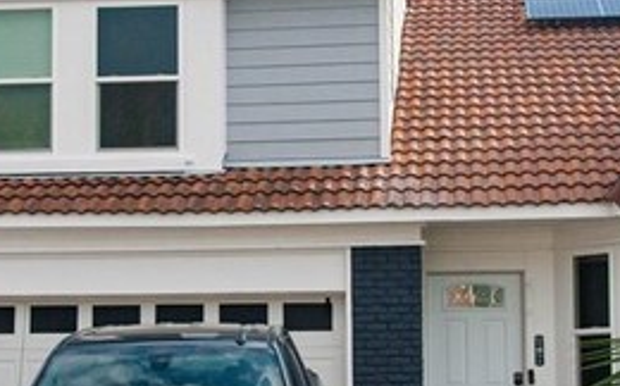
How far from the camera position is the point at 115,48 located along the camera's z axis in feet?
44.5

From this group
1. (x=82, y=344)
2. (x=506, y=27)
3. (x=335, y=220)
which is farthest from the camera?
(x=506, y=27)

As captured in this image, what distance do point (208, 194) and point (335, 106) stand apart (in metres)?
1.59

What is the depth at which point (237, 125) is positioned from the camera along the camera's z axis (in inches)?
529

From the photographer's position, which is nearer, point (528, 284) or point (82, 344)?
point (82, 344)

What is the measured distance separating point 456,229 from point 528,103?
1.64 m

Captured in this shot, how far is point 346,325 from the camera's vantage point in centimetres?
1282

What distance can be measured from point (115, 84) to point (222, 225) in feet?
6.45

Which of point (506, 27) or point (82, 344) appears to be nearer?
point (82, 344)

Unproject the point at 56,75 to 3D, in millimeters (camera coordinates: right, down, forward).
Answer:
(-2509, -1165, 13481)

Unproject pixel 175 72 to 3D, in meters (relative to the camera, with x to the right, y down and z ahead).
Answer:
(-1.33, -1.18, 13.46)

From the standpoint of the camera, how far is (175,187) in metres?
12.9

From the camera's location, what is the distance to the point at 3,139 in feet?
44.4

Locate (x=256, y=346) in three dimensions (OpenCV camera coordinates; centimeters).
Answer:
(-34, 97, 863)

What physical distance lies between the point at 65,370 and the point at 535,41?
28.6ft

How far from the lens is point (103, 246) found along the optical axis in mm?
12941

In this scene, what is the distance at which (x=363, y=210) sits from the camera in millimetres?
12441

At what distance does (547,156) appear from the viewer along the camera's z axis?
516 inches

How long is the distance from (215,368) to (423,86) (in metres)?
6.84

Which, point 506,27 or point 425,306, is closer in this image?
point 425,306

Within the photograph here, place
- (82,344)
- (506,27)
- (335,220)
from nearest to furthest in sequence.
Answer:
(82,344) → (335,220) → (506,27)

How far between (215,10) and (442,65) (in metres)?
3.00

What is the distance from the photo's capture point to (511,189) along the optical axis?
497 inches
